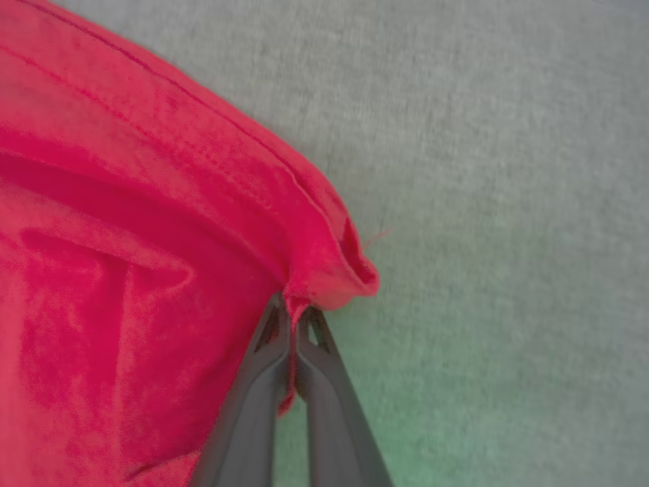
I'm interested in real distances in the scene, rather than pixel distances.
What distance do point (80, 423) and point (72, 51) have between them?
12.8 cm

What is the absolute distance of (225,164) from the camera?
0.359 ft

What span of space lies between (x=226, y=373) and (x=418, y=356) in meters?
0.068

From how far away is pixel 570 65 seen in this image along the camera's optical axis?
14.0cm

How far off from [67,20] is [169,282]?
0.102 metres

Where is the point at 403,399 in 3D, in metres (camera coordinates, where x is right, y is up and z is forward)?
(0.028, -0.056, 0.123)

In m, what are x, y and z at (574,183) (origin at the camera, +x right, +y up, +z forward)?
(0.096, 0.023, 0.138)

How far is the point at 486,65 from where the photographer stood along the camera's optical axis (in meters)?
0.134

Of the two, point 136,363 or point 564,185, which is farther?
point 564,185

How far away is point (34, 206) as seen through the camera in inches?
3.97

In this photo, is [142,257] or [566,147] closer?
[142,257]

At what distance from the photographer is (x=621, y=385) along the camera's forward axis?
0.141 metres

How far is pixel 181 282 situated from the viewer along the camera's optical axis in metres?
0.106

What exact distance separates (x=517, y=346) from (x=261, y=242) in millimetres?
102

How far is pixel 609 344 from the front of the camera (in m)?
0.140

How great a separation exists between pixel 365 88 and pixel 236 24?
52 millimetres

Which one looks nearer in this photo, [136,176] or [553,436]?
[136,176]

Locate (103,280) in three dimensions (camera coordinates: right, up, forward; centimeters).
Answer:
(-7.4, -1.2, 10.5)

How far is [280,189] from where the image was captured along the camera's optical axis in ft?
0.360

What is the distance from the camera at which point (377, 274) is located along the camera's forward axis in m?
0.119

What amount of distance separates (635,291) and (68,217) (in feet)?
0.700
